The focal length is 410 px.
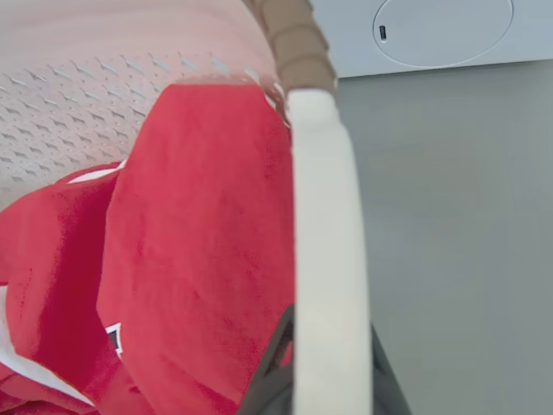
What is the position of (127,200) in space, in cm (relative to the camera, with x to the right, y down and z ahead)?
(-5.3, -0.2, 15.1)

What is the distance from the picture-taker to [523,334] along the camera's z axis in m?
0.269

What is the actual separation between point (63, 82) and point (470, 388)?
1.024 feet

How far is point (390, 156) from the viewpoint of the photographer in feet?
1.093

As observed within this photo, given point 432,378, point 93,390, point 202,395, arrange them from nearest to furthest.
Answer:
point 202,395 → point 93,390 → point 432,378

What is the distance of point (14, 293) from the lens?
17.5 cm

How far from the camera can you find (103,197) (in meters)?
0.184

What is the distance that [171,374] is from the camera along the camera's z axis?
129mm

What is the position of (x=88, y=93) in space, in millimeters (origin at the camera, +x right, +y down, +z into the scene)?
(-87, -52, 199)

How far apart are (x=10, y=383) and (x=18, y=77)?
0.145m

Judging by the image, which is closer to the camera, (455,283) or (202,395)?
(202,395)

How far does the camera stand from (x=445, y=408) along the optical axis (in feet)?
0.890

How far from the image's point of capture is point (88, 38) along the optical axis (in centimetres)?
17.2

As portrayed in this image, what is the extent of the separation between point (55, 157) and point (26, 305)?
96mm

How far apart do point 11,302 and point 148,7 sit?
130mm

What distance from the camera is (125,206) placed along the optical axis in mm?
151

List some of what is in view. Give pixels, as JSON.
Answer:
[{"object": "round cover", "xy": [443, 21]}]
